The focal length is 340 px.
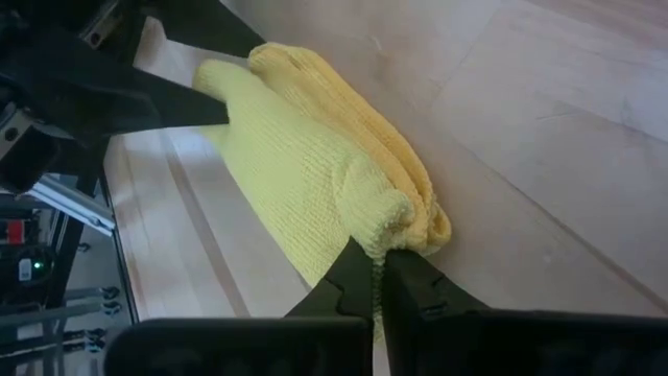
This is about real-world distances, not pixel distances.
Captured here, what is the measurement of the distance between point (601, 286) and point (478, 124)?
0.048 m

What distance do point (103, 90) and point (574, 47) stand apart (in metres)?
0.170

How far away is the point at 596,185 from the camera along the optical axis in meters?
0.075

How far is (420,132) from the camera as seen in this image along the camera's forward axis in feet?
0.353

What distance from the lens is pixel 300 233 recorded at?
0.119m

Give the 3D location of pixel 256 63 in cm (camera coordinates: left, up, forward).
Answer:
(3.4, 5.5, 14.7)

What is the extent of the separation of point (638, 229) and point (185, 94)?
0.164 meters

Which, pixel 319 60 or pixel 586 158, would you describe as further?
pixel 319 60

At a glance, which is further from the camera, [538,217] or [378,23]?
[378,23]

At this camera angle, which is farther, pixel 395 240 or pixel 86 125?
pixel 86 125

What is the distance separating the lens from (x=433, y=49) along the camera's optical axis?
0.106 metres

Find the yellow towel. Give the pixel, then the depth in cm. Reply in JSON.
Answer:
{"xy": [312, 157], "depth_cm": 11.6}

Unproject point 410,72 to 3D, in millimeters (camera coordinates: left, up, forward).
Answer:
(-25, 39, 111)

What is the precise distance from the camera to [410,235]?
0.314ft

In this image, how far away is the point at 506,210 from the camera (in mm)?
88

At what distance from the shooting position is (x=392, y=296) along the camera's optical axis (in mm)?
77

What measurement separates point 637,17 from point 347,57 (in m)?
0.086

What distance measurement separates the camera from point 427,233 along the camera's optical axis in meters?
0.098
